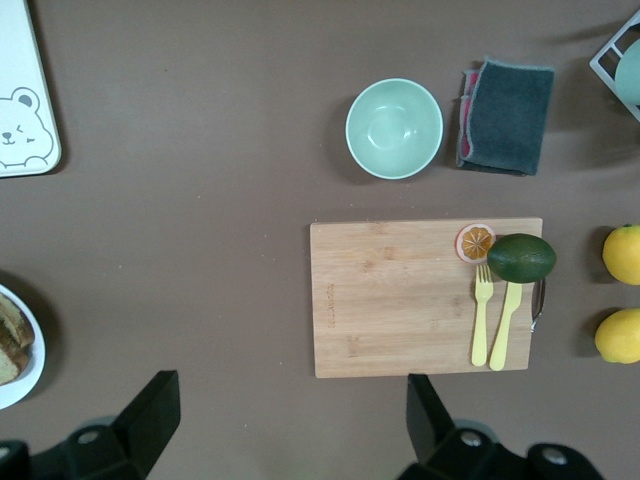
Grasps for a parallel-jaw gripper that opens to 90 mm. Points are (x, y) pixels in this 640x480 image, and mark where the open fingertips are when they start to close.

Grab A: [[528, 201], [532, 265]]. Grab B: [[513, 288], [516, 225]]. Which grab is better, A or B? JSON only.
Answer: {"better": "B", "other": "finger_hits_object"}

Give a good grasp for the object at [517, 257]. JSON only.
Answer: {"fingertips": [[515, 286], [519, 226]]}

